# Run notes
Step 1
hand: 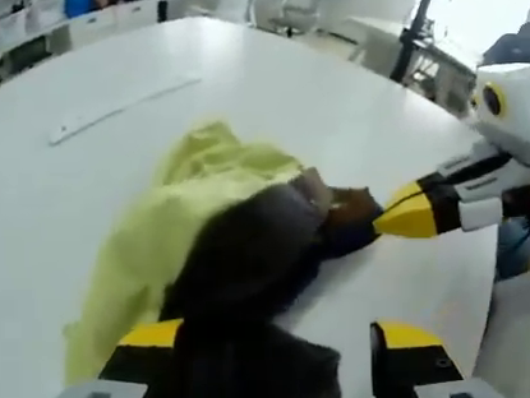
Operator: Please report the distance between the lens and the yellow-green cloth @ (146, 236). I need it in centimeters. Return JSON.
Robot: {"result_cm": 16.7}
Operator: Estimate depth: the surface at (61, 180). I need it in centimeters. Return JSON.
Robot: {"result_cm": 26.4}
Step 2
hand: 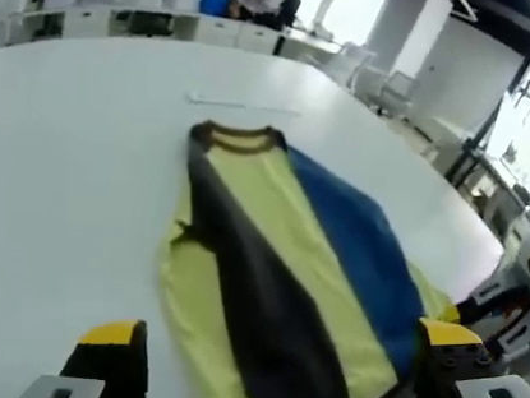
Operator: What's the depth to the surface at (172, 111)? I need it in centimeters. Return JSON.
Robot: {"result_cm": 46.6}
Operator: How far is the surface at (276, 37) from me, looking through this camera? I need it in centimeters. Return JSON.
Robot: {"result_cm": 230.7}
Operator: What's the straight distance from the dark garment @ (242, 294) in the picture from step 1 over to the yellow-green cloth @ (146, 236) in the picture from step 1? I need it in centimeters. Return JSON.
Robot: {"result_cm": 7.4}
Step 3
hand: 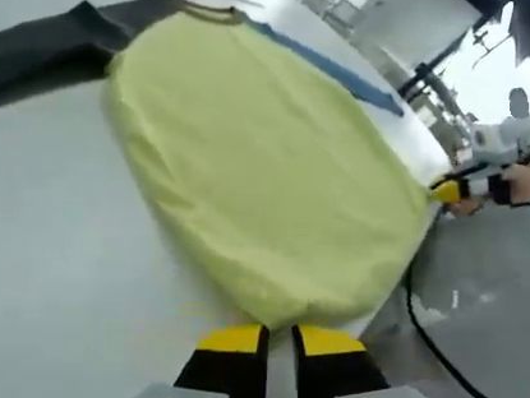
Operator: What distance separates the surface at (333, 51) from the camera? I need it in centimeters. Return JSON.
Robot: {"result_cm": 56.7}
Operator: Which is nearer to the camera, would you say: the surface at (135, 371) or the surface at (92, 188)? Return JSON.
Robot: {"result": "surface at (135, 371)"}
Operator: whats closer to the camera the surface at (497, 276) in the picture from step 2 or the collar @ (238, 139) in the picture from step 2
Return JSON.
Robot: {"result": "surface at (497, 276) in the picture from step 2"}
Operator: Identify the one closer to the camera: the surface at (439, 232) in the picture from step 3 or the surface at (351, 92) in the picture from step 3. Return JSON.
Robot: {"result": "surface at (439, 232) in the picture from step 3"}
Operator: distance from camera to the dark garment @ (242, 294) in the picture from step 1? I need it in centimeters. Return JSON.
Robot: {"result_cm": 14.9}
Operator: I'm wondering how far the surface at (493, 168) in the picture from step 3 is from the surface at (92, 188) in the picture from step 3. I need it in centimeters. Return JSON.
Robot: {"result_cm": 47.9}
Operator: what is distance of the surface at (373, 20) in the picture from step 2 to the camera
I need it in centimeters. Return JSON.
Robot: {"result_cm": 428.5}
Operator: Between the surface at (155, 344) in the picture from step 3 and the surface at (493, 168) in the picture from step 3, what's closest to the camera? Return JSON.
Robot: {"result": "surface at (155, 344) in the picture from step 3"}
